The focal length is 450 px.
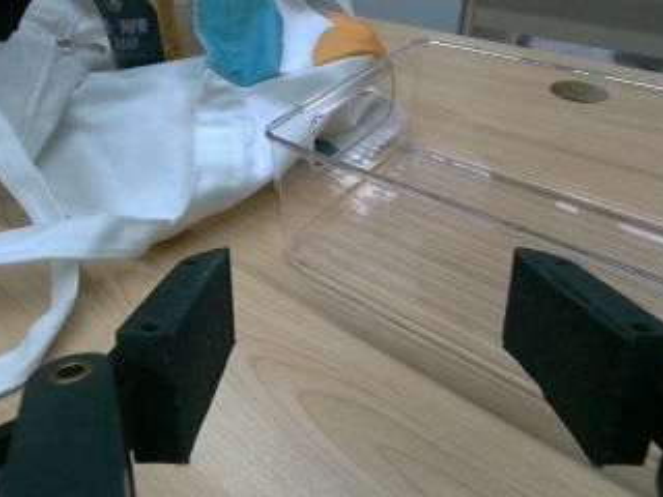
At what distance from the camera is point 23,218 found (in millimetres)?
285

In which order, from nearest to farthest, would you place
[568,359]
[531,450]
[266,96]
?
[568,359] < [531,450] < [266,96]

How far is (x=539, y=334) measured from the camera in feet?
0.287

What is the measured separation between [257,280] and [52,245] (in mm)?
101

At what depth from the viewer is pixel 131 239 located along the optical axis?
0.232 metres

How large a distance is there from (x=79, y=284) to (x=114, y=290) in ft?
0.070

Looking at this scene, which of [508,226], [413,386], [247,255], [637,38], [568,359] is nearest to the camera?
[568,359]

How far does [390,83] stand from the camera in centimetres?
28.3

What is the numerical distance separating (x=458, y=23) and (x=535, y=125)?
1248 millimetres

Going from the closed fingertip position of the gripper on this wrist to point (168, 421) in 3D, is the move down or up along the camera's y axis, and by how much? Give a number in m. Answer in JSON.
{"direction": "down", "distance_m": 0.021}

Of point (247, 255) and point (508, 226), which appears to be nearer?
point (508, 226)

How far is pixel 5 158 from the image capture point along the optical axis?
0.834ft

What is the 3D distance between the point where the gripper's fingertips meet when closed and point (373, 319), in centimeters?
11.1

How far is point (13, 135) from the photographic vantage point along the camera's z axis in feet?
0.852

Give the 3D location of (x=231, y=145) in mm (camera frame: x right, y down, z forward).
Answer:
(-58, -59, 260)

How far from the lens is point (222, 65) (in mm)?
277

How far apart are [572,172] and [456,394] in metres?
0.201

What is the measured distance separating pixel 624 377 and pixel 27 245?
244 millimetres

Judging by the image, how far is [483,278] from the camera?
238 mm

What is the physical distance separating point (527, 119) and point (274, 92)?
217 mm

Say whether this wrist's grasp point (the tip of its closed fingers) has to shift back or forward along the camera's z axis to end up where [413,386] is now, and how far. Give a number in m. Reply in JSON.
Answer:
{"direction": "forward", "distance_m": 0.080}

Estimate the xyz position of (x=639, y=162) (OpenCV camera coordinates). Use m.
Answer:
(0.219, -0.061, 0.318)

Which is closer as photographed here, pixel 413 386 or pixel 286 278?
pixel 413 386

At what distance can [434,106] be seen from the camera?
38.9 cm

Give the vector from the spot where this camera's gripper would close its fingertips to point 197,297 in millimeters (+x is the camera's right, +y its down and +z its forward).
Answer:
(-32, 2, -32)

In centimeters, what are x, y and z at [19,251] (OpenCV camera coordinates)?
(-15.1, 0.2, 21.6)
